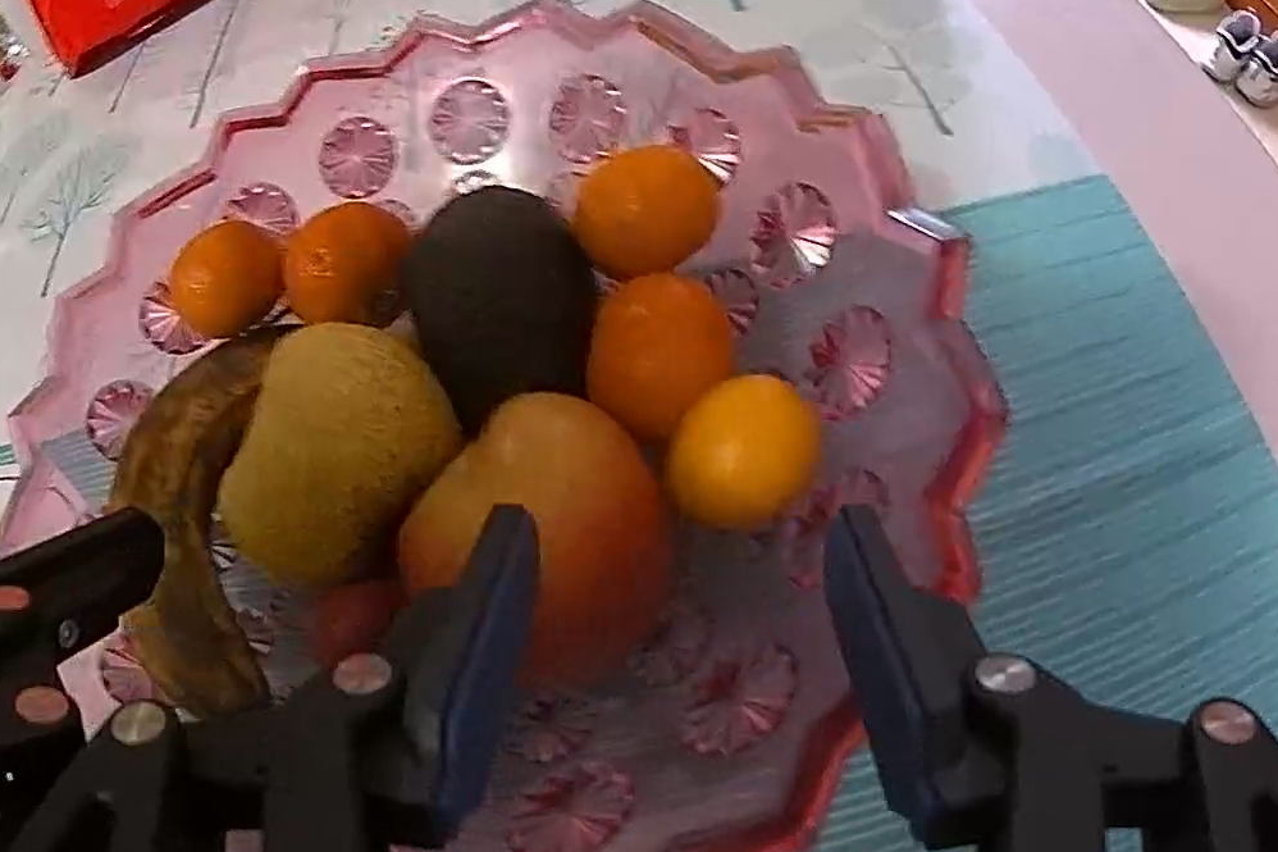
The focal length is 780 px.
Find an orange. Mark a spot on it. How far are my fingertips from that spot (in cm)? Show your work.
Where the fingertips would meet: pixel (686, 535), depth ≈ 12.9 cm
Orange: pixel (646, 209), depth ≈ 20.5 cm
Forward = object depth - fingertip depth = 20.5 - 12.9 = 7.6 cm
Right of the fingertips ≈ -1.0 cm
Down from the fingertips ≈ -6.5 cm
Distance = sqrt(forward^2 + right^2 + down^2) = sqrt(7.6^2 + (-1.0)^2 + (-6.5)^2) = 10.1 cm
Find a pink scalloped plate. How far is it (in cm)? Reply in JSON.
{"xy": [694, 770], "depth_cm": 13.4}
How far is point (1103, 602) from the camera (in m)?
0.18
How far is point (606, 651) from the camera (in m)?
0.16
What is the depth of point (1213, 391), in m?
0.21
